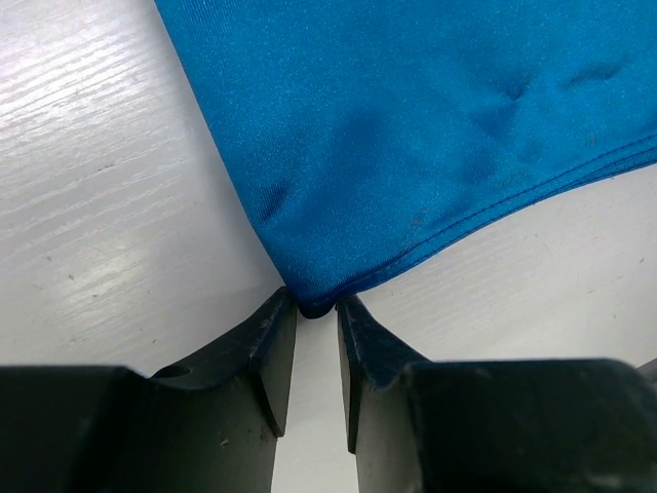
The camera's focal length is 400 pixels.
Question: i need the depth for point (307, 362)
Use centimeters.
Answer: Around 16.6 cm.

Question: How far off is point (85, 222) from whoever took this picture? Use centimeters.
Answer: Around 12.2 cm.

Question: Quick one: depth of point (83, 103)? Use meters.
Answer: Around 0.110 m.

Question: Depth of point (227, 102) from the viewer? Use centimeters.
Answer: Around 11.7 cm.

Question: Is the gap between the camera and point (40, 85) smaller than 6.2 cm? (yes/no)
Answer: No.

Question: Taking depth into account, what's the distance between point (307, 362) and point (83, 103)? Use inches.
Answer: Around 4.7 in.

